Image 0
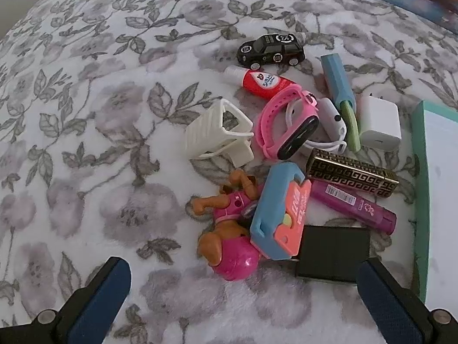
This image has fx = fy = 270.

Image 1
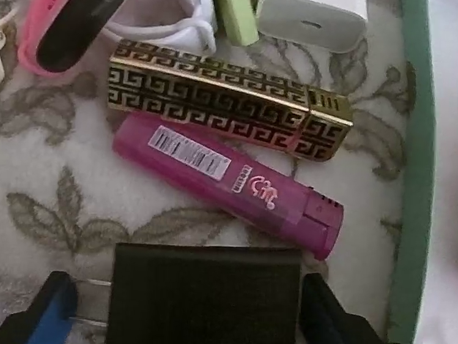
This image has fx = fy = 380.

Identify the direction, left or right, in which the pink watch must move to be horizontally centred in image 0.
left
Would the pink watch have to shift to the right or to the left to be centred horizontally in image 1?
right
